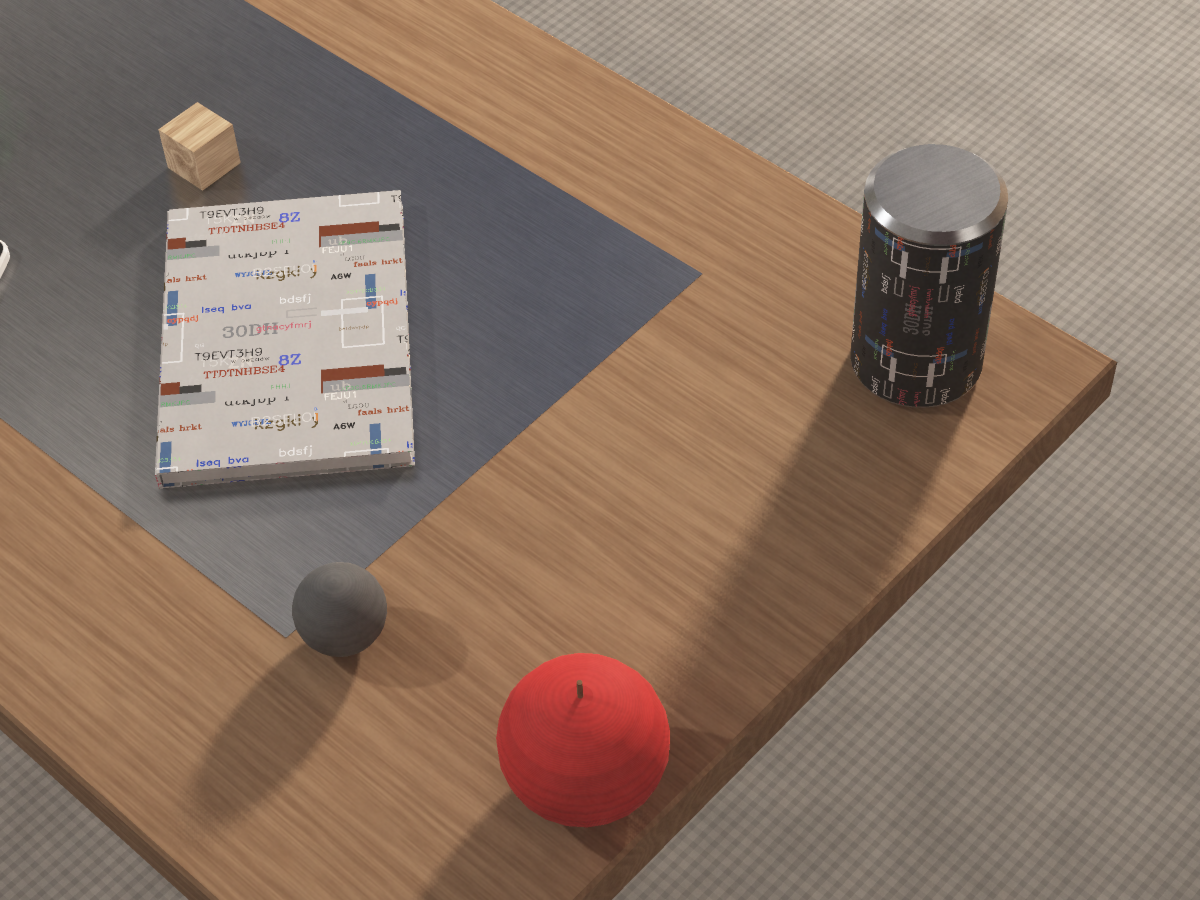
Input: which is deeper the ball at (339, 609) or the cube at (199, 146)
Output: the cube
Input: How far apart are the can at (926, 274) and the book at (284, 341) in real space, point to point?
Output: 327 millimeters
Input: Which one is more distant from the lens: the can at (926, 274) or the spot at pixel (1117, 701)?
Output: the spot at pixel (1117, 701)
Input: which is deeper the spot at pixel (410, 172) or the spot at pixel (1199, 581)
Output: the spot at pixel (1199, 581)
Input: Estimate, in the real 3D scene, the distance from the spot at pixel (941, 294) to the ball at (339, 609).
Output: 313 millimeters
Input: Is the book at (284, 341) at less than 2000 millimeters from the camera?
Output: yes
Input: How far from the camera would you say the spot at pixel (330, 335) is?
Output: 1128 millimeters
